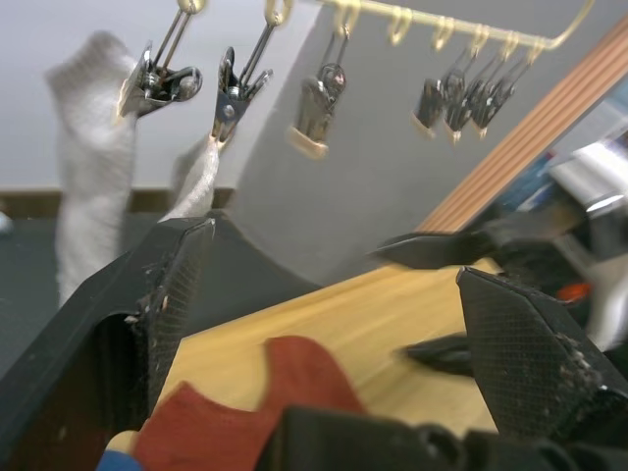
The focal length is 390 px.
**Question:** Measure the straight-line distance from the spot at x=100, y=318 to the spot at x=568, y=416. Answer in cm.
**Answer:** 8 centimetres

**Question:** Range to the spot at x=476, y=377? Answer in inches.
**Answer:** 4 inches

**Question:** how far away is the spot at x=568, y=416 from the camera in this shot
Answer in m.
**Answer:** 0.07 metres

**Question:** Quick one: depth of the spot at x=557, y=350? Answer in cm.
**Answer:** 7 centimetres

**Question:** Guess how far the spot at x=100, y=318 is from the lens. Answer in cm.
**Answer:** 6 centimetres

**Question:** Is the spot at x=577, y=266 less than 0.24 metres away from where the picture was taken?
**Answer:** yes

